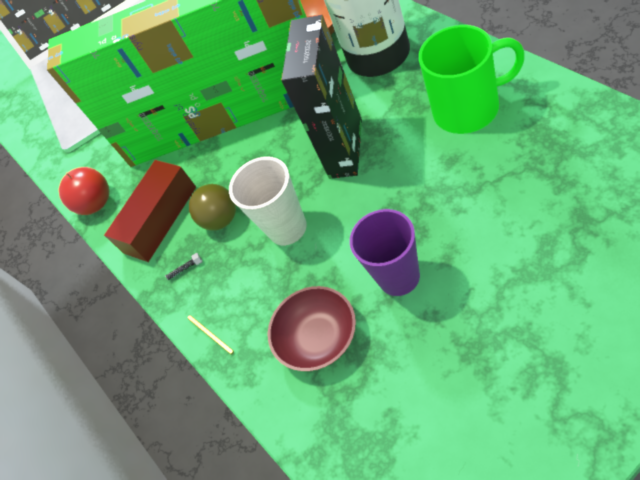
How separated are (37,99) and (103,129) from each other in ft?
0.960

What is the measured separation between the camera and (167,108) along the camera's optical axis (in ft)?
2.872

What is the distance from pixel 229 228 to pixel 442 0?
1.409m

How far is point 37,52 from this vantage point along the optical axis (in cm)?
113.0

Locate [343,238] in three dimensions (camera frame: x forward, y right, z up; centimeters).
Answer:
(77.7, 2.7, 0.2)

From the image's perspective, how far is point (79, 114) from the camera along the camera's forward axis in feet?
3.371

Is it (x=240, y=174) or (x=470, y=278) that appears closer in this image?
(x=470, y=278)

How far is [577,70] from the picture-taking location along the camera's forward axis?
1.696 m

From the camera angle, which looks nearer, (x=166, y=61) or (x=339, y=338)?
(x=339, y=338)

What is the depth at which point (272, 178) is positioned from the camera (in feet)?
2.538

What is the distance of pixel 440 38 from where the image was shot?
0.777 metres

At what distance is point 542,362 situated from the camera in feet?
2.085

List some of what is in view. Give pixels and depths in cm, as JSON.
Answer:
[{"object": "bowl", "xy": [311, 328], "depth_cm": 72.4}, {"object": "cup", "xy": [261, 189], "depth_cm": 78.3}]

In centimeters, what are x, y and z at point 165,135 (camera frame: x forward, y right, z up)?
(91.2, -20.7, 14.0)

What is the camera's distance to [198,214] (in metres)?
0.801

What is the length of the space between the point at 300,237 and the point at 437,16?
0.374 metres

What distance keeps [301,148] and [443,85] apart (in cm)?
21.0

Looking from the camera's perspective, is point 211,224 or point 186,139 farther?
point 186,139
